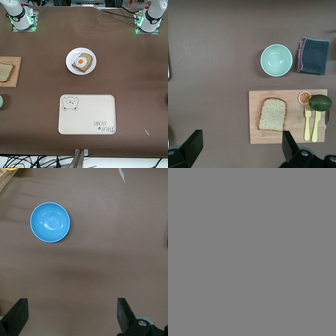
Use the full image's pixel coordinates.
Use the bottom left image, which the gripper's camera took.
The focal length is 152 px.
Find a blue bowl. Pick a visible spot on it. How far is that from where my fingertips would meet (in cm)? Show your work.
Where the fingertips would meet: at (73, 301), depth ≈ 16.4 cm
Blue bowl: at (50, 222), depth ≈ 54.4 cm
Ahead = object depth - fingertip depth = 54.4 - 16.4 = 38.0 cm
Right of the fingertips ≈ -10.7 cm
Down from the fingertips ≈ -14.0 cm
Straight-line distance = sqrt(ahead^2 + right^2 + down^2) = sqrt(38.0^2 + (-10.7)^2 + (-14.0)^2) = 41.9 cm
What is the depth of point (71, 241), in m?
0.569
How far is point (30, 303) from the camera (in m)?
0.608
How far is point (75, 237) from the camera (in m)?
0.566
